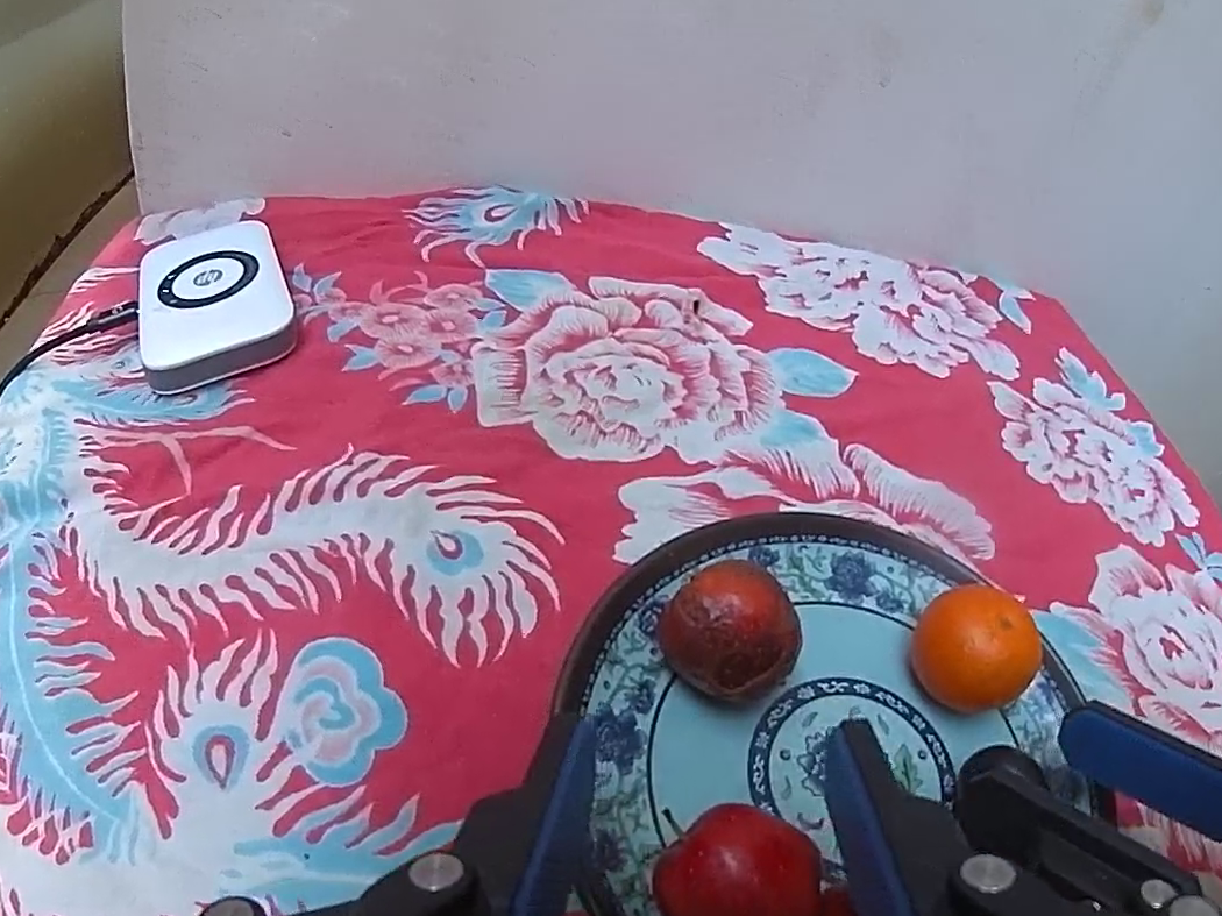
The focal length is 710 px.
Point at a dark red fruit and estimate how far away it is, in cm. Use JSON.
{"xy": [727, 632], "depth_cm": 15.3}
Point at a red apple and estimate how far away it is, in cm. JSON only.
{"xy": [734, 881], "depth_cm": 11.5}
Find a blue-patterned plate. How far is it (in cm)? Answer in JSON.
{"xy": [617, 689], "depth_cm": 16.1}
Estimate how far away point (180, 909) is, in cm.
10.6
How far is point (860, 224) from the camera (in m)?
0.360
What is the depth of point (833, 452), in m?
0.248
